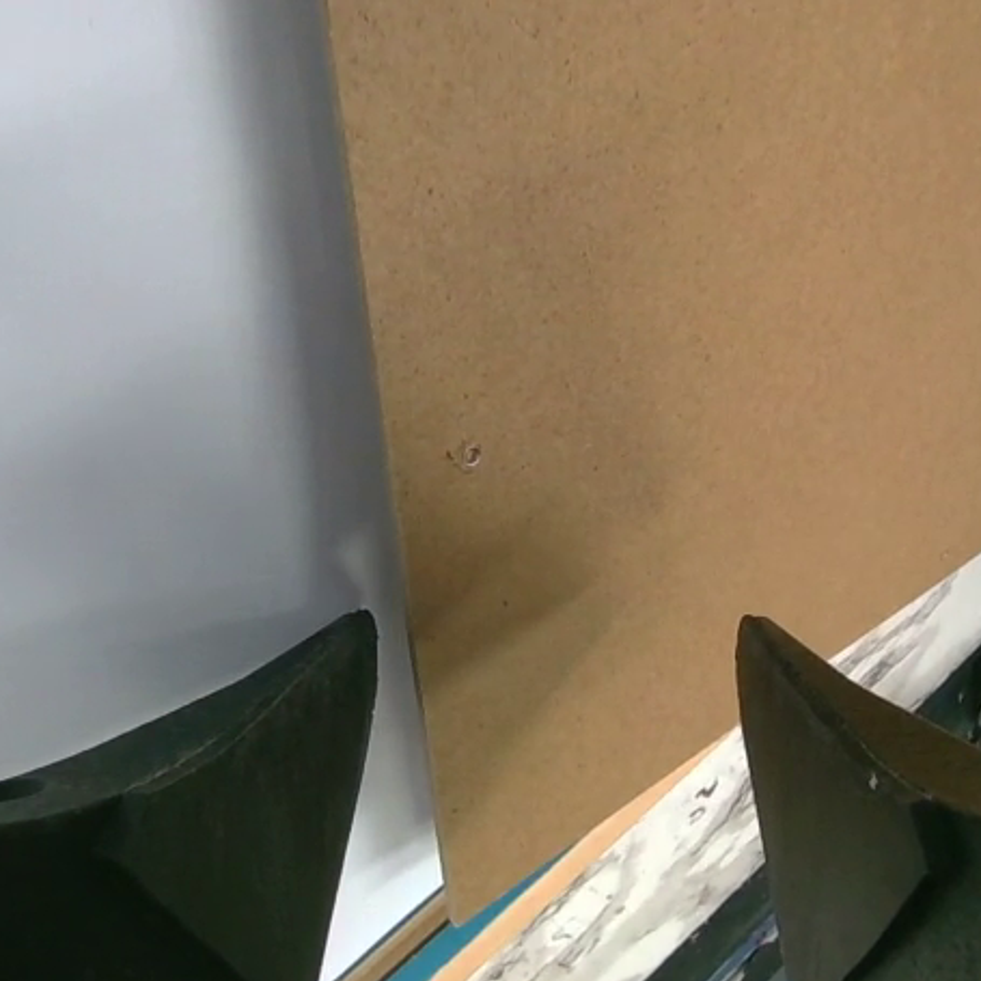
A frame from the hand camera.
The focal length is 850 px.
How far do the fingertips need to slide left or right to match up with the brown backing board near column 762, row 296?
Answer: Roughly 1.6 inches right.
How far do the fingertips need to slide left or right to match up with the whiteboard near column 143, row 496?
Answer: Roughly 2.5 inches left.
Along the gripper's forward direction, how far do the fingertips have left to the brown backing board near column 762, row 296?
Answer: 2.3 inches along the approach axis.
